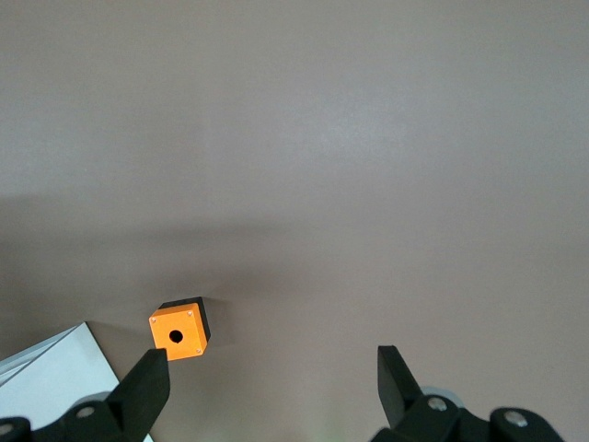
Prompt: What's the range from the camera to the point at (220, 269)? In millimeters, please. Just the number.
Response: 612

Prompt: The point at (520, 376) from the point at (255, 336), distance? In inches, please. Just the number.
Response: 19.5

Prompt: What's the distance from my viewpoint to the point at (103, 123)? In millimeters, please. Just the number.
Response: 571

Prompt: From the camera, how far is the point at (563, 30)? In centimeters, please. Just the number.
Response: 56.0

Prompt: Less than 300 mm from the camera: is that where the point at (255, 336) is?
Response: no

